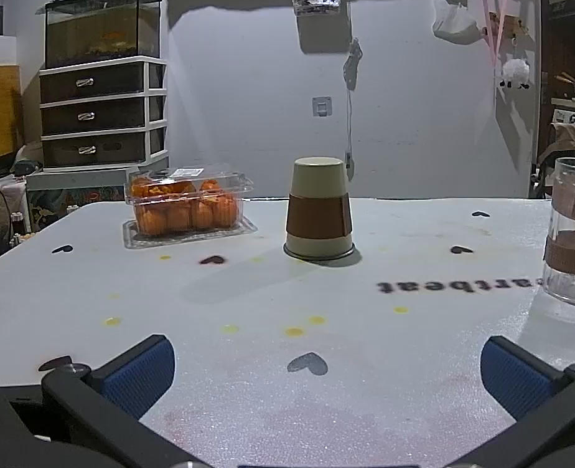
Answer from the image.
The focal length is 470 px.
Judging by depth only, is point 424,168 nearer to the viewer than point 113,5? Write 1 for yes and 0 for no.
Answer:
0
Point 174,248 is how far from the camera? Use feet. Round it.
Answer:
Depth: 2 ft.
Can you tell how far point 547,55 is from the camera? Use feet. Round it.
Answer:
10 ft from the camera.
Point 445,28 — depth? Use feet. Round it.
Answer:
About 4 ft.
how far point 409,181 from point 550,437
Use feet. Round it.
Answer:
Roughly 4 ft.
